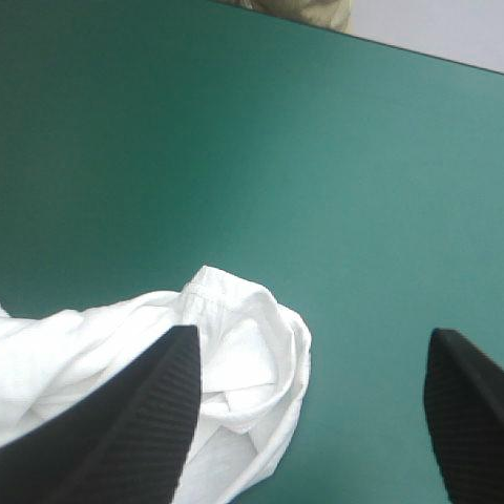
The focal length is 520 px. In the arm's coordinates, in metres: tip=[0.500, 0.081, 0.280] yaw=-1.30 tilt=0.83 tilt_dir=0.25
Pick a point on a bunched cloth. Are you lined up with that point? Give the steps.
Bunched cloth: pixel (240, 357)
Where the gripper would land if lowered straight down: (297, 437)
Error right in the picture: about -0.033 m
Error up in the picture: about 0.040 m
Picture right, in the arm's axes = (cos(yaw), sin(yaw)) = (cos(-1.30), sin(-1.30)) = (0.267, -0.964)
Picture up, in the arm's axes = (-sin(yaw), cos(yaw)) = (0.964, 0.267)
Move = error right * picture right + error up * picture up = -0.033 * (0.267, -0.964) + 0.040 * (0.964, 0.267) = (0.030, 0.042) m
New position = tip + move = (0.500, 0.081) + (0.030, 0.042) = (0.530, 0.123) m
Length of the move = sqrt(0.030^2 + 0.042^2) = 0.052 m
Lined up (within 0.02 m)? 0.052 >= 0.02, so no
